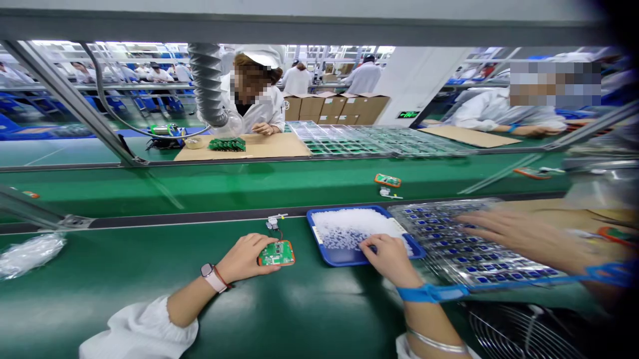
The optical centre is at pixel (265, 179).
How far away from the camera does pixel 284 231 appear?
41.7cm

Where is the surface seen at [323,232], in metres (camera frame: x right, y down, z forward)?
(0.145, 0.177, 0.390)

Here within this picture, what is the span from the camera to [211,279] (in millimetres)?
271

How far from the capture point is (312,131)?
3.223 feet

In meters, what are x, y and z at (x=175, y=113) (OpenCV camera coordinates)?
(-2.447, -2.370, 4.225)

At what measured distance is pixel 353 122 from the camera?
2.73 metres

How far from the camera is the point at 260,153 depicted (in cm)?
72.5

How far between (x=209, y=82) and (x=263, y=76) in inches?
16.35

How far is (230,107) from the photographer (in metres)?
0.87

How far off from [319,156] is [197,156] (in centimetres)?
55.2

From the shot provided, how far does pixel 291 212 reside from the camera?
432mm

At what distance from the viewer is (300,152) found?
0.72 meters

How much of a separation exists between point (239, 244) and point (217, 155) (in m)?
0.53

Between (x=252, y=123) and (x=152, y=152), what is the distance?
0.58 meters

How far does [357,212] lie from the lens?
1.407 feet

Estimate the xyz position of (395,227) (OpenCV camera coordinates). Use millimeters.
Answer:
(329, 161, 393)

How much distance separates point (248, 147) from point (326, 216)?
0.56m
